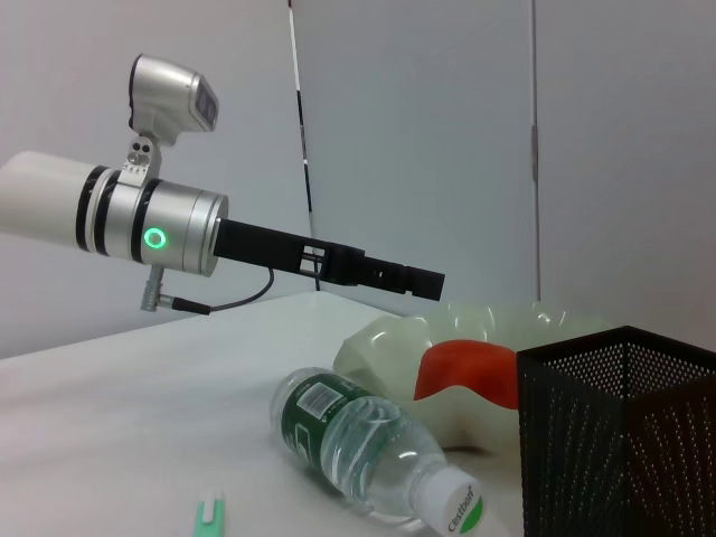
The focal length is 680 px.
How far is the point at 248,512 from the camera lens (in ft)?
1.359

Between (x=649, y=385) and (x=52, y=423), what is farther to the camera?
(x=52, y=423)

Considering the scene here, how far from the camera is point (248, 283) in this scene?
903 millimetres

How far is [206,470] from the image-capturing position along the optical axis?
1.544 feet

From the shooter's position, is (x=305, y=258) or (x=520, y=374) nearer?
(x=520, y=374)

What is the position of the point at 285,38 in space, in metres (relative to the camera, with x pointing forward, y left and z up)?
(0.863, 0.101, 0.294)

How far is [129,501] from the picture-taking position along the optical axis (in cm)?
43.8

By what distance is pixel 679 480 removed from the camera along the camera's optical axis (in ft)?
0.965

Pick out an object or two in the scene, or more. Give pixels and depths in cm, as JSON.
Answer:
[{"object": "pen holder", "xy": [625, 436], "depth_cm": 27.8}, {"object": "orange", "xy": [470, 375], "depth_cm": 44.8}, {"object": "bottle", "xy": [358, 442], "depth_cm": 39.3}, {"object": "fruit plate", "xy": [375, 347], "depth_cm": 57.2}]

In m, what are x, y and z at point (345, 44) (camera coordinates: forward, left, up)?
(0.786, 0.024, 0.262)

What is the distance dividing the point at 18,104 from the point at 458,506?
25.60 inches

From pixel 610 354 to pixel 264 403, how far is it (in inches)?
12.27

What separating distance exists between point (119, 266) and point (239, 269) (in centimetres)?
15.0

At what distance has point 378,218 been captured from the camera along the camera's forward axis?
802 mm

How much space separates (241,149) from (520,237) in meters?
0.404

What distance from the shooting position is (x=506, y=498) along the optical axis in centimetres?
40.8

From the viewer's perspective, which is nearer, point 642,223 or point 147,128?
point 147,128

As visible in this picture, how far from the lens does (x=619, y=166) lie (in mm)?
525
